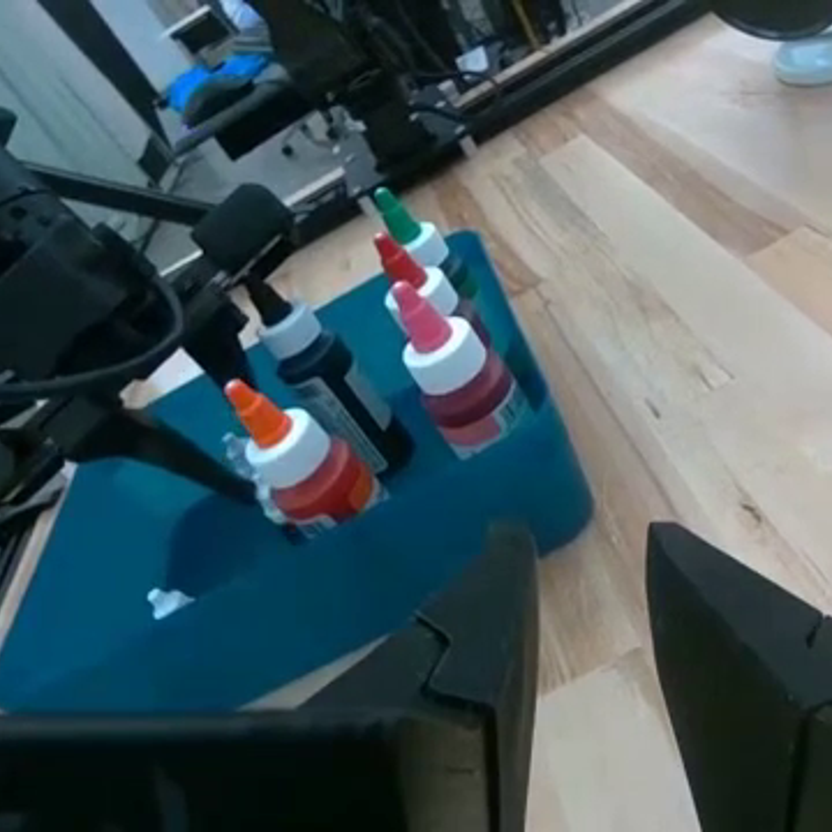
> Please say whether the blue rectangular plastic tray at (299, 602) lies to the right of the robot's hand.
No.
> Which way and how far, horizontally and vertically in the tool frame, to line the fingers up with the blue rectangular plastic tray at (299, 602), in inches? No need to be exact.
Left by 4 inches; down by 4 inches.
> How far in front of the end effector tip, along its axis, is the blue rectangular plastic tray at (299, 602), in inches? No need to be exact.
6 inches.
